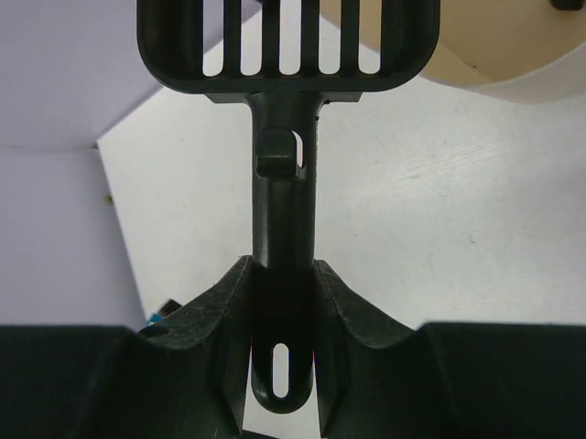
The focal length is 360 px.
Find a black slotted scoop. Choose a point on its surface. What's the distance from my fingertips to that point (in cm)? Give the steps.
Where the fingertips would meet: at (284, 263), depth ≈ 14.9 cm
Black slotted scoop: at (286, 102), depth ≈ 11.8 cm
Forward = object depth − fingertip depth = 11.8 − 14.9 = -3.1 cm
Right of the fingertips ≈ 0.1 cm
Down from the fingertips ≈ -5.7 cm
Total distance = √(forward² + right² + down²) = √((-3.1)² + 0.1² + (-5.7)²) = 6.5 cm
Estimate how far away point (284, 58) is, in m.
0.511
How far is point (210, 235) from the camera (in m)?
0.684
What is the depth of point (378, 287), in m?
0.485
